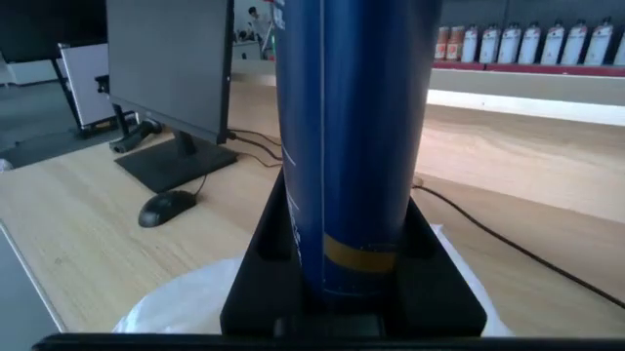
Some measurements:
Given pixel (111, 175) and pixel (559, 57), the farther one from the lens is pixel (559, 57).
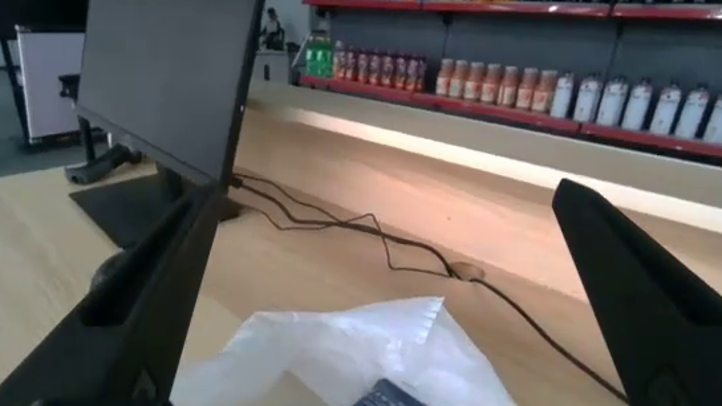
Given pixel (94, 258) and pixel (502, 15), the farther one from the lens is pixel (502, 15).
